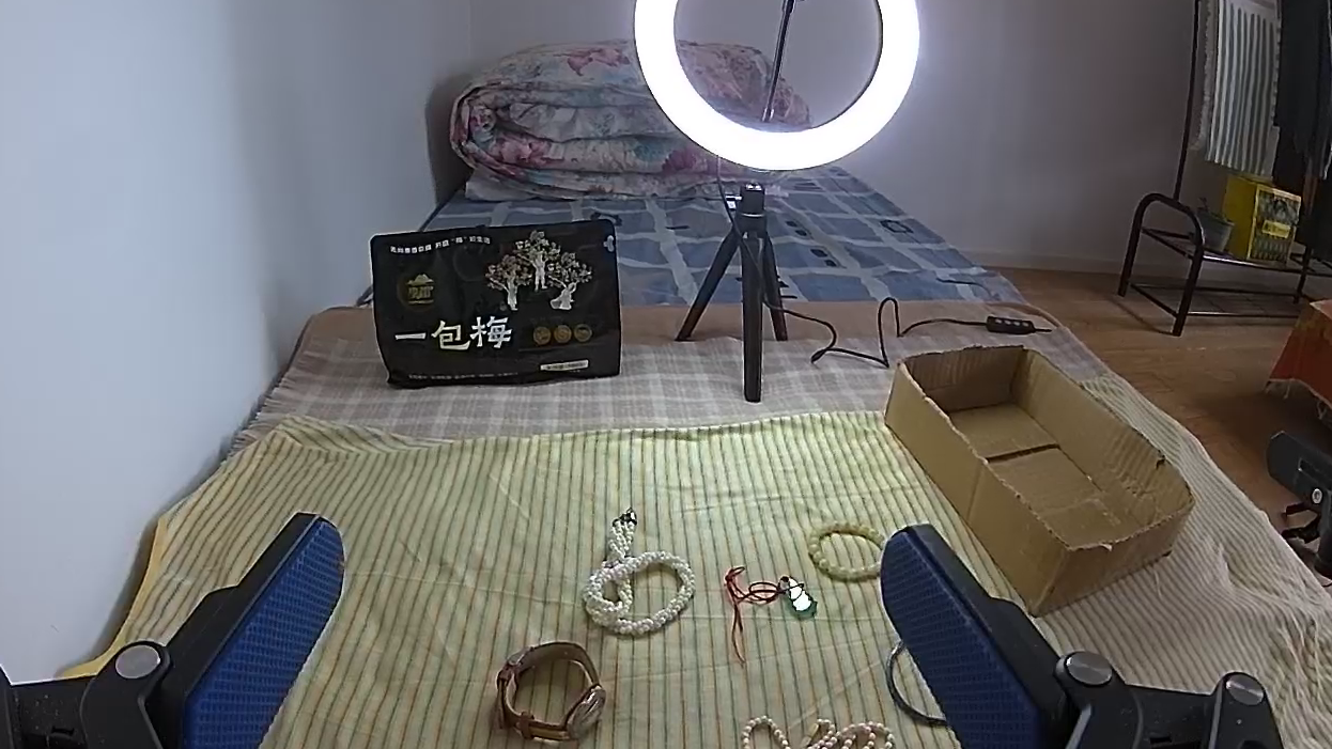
[request] To move the cardboard box near 1036,476 closer to the middle of the picture, which way would it have to go, left or right?
[reply] Left.
[request] If the arm was aimed at the green pendant near 773,595 but stopped at the watch near 552,695, on which side of its target did it miss, right or left?
[reply] Left.
[request] Which would a vertical shutter slit moving right-to-left across the frame expose last, the green pendant near 773,595 or the watch near 552,695?
[reply] The watch.
